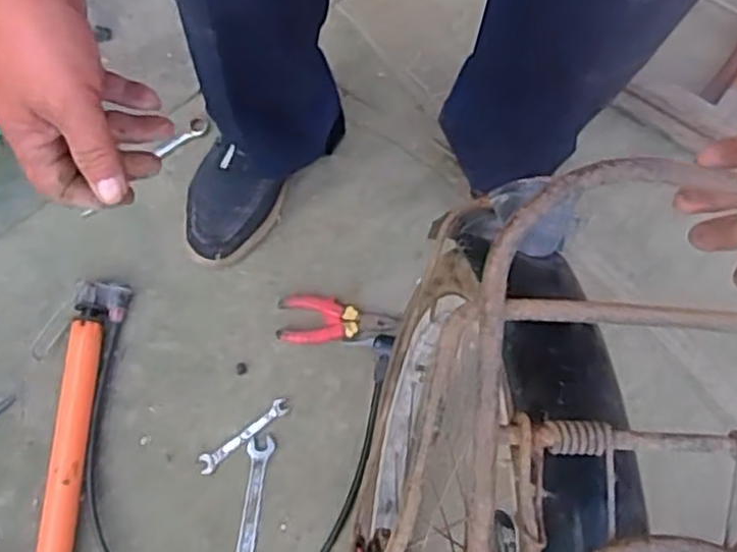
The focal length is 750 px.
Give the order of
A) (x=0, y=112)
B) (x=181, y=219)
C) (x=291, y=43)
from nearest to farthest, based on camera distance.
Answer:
(x=0, y=112) → (x=291, y=43) → (x=181, y=219)

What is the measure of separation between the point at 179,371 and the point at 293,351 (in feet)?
0.415

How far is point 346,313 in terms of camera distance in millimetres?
844

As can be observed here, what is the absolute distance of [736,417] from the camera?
83.6 cm

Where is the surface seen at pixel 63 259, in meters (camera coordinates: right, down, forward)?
(-0.351, -0.019, 0.847)

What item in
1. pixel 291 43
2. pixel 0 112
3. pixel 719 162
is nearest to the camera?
pixel 0 112

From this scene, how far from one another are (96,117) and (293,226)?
0.507 m

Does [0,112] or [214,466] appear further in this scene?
[214,466]

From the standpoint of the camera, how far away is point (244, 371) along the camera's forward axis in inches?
32.23

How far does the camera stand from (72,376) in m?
0.782

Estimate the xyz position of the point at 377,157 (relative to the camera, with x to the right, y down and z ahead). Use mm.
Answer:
(9, -146, 935)

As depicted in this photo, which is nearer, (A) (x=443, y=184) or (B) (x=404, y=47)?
(A) (x=443, y=184)

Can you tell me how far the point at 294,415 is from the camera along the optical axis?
0.804 m

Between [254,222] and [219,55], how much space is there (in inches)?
11.48

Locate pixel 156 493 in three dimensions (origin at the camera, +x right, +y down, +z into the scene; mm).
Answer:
(-223, 228, 769)

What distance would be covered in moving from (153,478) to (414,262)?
1.221 feet

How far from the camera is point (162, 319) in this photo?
83.9 cm

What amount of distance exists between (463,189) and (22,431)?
0.568 m

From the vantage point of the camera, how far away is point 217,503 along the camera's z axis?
76.9cm

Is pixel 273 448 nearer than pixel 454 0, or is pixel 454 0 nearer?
pixel 273 448

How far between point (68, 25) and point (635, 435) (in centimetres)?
31.6

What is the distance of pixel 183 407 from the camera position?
31.47 inches

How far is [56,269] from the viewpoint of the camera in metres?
0.844
